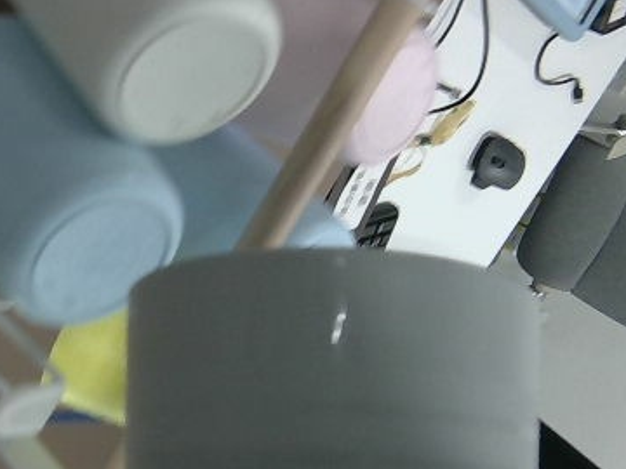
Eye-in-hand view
measured depth of point column 49, row 252 = 21.2 centimeters.
distance between point column 87, row 110 and the grey cup at column 329, row 457 = 15.2 centimeters.
the grey cup at column 329, row 457 depth estimate = 10.5 centimeters.
Euclidean point column 49, row 252–point column 499, row 360 = 13.6 centimeters.
depth to point column 261, row 440 = 10.7 centimeters.
